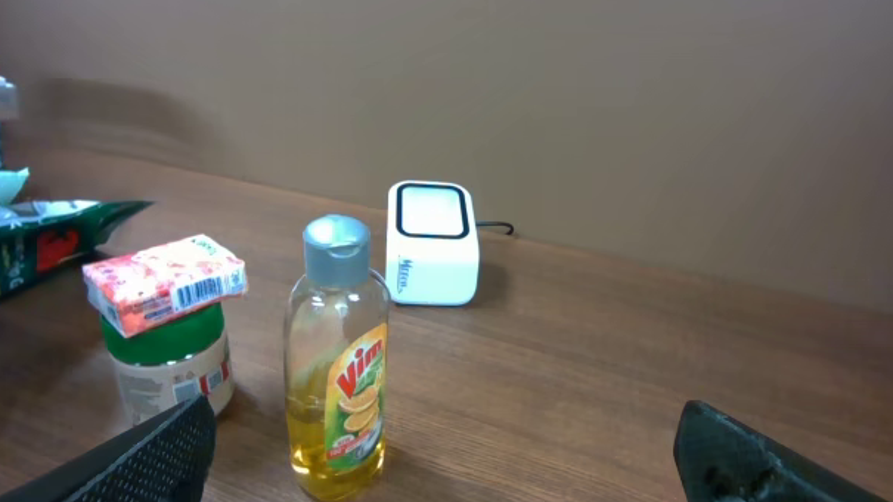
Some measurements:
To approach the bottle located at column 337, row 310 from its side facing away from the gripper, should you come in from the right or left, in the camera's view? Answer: left
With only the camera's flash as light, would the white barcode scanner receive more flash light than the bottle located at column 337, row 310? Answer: no
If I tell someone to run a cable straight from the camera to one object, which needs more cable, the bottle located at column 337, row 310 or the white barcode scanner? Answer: the white barcode scanner
